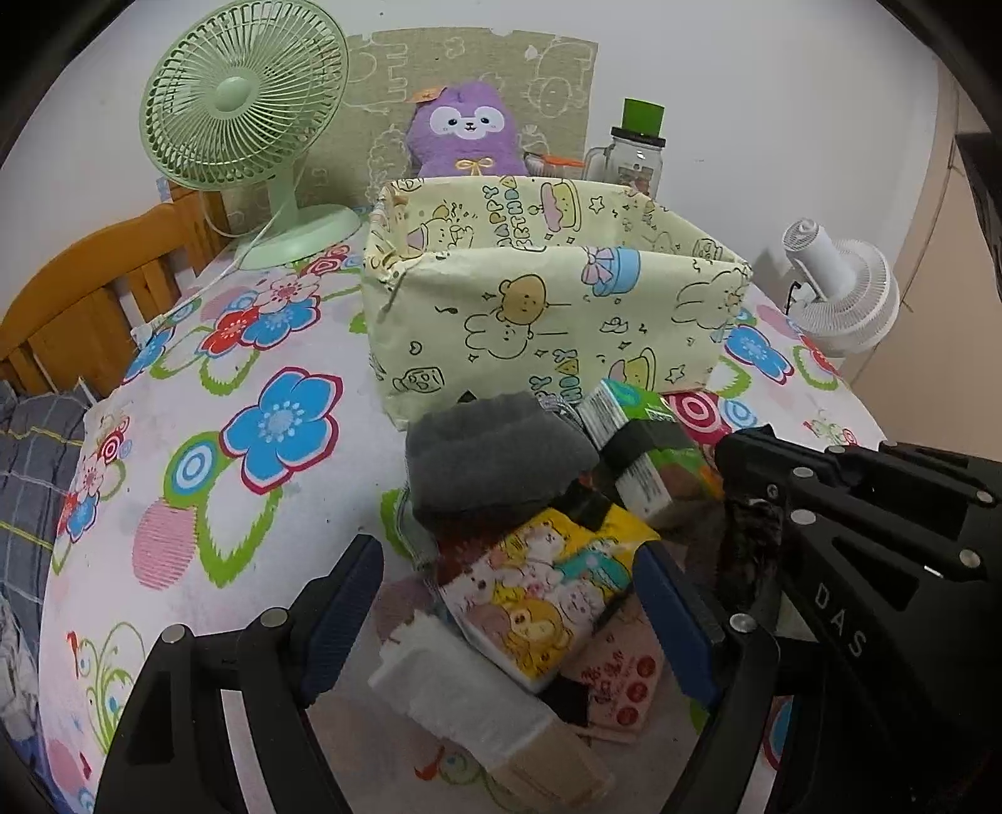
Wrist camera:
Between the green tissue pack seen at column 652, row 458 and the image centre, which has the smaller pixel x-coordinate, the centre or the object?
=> the centre
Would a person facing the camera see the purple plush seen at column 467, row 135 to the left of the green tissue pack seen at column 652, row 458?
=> no
